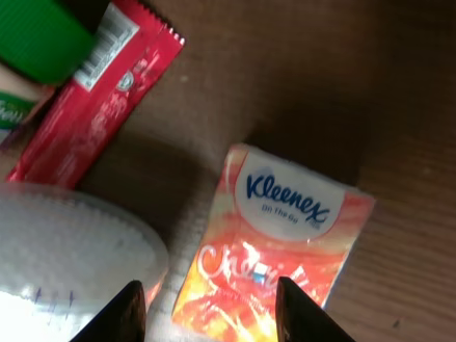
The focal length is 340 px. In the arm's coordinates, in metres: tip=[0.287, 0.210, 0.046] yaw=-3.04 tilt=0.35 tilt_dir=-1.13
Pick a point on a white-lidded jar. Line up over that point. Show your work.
White-lidded jar: pixel (26, 251)
Where the gripper would land: (214, 273)
Offset right in the image ≈ -0.056 m
Offset up in the image ≈ 0.014 m
Image right, in the arm's axes = (cos(yaw), sin(yaw)) = (cos(-3.04), sin(-3.04)) = (-0.995, -0.101)
Image up, in the arm's axes = (-sin(yaw), cos(yaw)) = (0.101, -0.995)
Move = offset right × image right + offset up × image up = -0.056 × (-0.995, -0.101) + 0.014 × (0.101, -0.995) = (0.057, -0.008) m
New position = tip + move = (0.287, 0.210) + (0.057, -0.008) = (0.344, 0.202) m
Length of the move = √(0.057² + (-0.008)²) = 0.058 m
Lined up to begin with (within 0.02 m)? 0.058 ≥ 0.02, so no
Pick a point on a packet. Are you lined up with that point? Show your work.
Packet: pixel (287, 219)
Where the gripper would land: (214, 273)
Offset right in the image ≈ 0.025 m
Offset up in the image ≈ 0.022 m
Image right, in the arm's axes = (cos(yaw), sin(yaw)) = (cos(-3.04), sin(-3.04)) = (-0.995, -0.101)
Image up, in the arm's axes = (-sin(yaw), cos(yaw)) = (0.101, -0.995)
Move = offset right × image right + offset up × image up = 0.025 × (-0.995, -0.101) + 0.022 × (0.101, -0.995) = (-0.023, -0.024) m
New position = tip + move = (0.287, 0.210) + (-0.023, -0.024) = (0.264, 0.186) m
Length of the move = √((-0.023)² + (-0.024)²) = 0.033 m
Lined up (within 0.02 m)? 0.033 ≥ 0.02, so no
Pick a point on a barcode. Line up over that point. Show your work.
Barcode: pixel (116, 30)
Where the gripper would land: (214, 273)
Offset right in the image ≈ -0.042 m
Offset up in the image ≈ 0.093 m
Image right, in the arm's axes = (cos(yaw), sin(yaw)) = (cos(-3.04), sin(-3.04)) = (-0.995, -0.101)
Image up, in the arm's axes = (-sin(yaw), cos(yaw)) = (0.101, -0.995)
Move = offset right × image right + offset up × image up = -0.042 × (-0.995, -0.101) + 0.093 × (0.101, -0.995) = (0.051, -0.088) m
New position = tip + move = (0.287, 0.210) + (0.051, -0.088) = (0.338, 0.122) m
Length of the move = √(0.051² + (-0.088)²) = 0.102 m
Lined up to begin with (within 0.02 m)? 0.102 ≥ 0.02, so no
